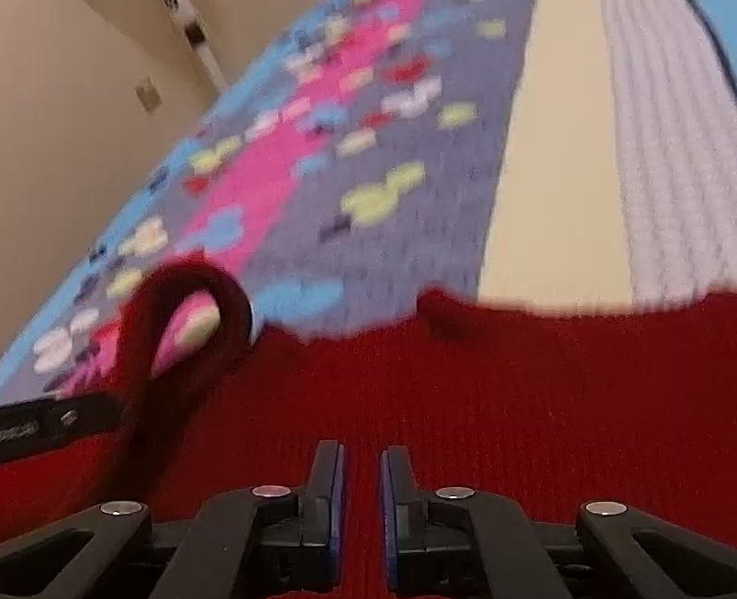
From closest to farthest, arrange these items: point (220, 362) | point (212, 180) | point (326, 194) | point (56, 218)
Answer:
1. point (220, 362)
2. point (326, 194)
3. point (212, 180)
4. point (56, 218)

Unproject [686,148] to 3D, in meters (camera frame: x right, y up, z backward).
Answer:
(0.225, 0.107, -0.442)

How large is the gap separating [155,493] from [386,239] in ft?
0.81

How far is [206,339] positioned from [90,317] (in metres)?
0.23

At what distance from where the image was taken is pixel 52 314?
62.4 cm

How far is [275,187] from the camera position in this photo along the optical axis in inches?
25.59

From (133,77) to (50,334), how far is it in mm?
1579

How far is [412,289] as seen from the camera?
1.426 feet

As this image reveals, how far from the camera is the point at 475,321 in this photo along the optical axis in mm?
351

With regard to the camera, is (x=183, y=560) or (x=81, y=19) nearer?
(x=183, y=560)

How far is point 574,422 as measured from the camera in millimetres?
285

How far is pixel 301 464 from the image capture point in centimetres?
32.9

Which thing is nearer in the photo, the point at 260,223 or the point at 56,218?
the point at 260,223

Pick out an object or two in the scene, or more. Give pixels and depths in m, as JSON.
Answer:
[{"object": "bedspread", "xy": [664, 162], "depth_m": 0.439}]

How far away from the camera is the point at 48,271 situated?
5.241ft

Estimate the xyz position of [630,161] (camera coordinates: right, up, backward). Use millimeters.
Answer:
(186, 98, -458)

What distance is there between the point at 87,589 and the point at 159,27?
85.20 inches

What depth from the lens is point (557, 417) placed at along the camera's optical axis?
291 millimetres
